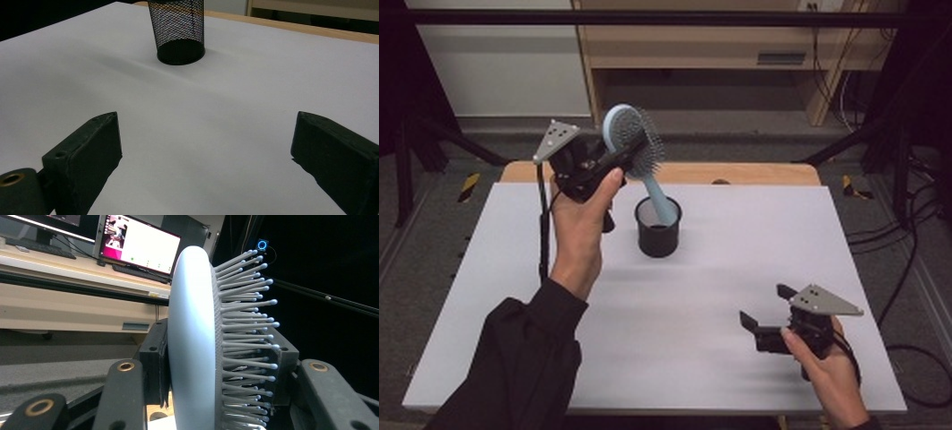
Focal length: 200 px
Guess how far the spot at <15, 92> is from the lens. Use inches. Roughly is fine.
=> 11 inches
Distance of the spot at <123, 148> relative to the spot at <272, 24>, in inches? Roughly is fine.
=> 17 inches
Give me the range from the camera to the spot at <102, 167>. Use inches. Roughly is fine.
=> 3 inches
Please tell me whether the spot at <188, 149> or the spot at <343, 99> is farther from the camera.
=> the spot at <343, 99>
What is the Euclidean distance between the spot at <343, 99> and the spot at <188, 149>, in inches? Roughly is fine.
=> 7 inches
